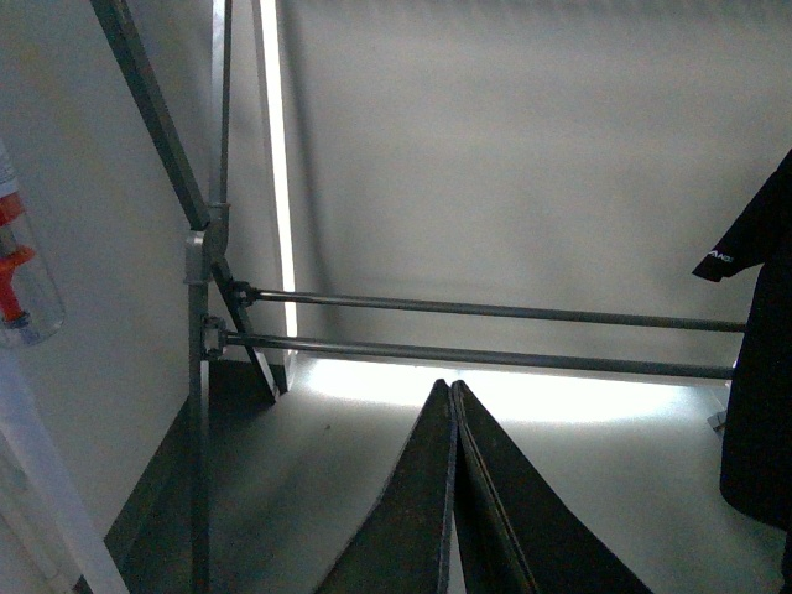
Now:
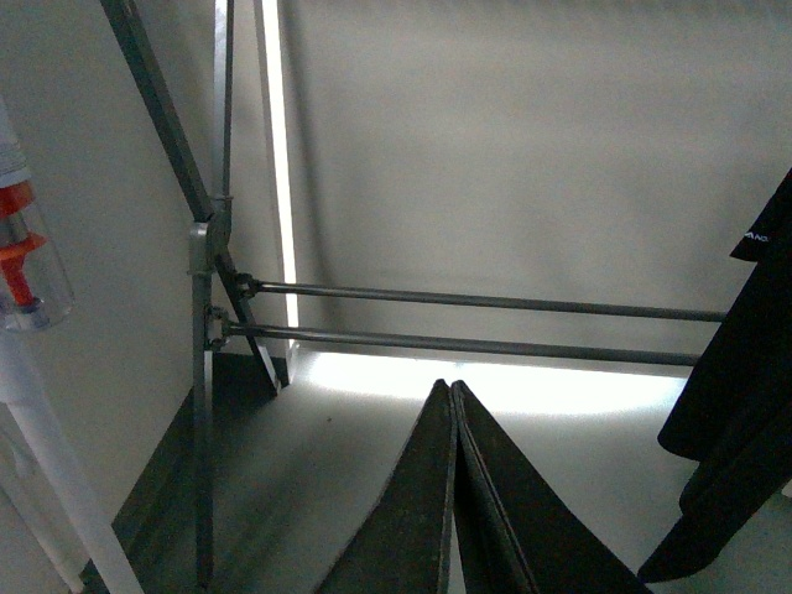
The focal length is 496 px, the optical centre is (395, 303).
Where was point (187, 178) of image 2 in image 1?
[183, 187]
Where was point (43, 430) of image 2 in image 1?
[34, 446]
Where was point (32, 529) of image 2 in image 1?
[23, 545]
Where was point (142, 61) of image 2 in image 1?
[136, 68]
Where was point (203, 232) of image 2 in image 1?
[199, 240]
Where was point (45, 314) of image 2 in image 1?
[34, 329]
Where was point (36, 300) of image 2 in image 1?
[25, 314]
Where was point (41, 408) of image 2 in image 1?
[31, 424]
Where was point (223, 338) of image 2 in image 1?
[220, 348]
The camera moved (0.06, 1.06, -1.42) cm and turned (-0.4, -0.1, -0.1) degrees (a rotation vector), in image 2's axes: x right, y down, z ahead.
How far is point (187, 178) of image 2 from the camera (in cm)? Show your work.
In image 1: (183, 187)
Lens distortion: small
Without the rotation = (183, 187) rotated by (0.4, 0.1, 0.1) degrees = (184, 183)
Parallax in y = 183 − 178 = 5 px, too small to triangulate
Depth ≈ 81.2 cm
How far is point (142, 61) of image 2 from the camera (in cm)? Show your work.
In image 1: (136, 68)
Lens distortion: small
Without the rotation = (136, 68) rotated by (0.4, 0.1, 0.1) degrees = (137, 64)
Parallax in x = 137 − 142 = -5 px, too small to triangulate
Depth ≈ 66.1 cm
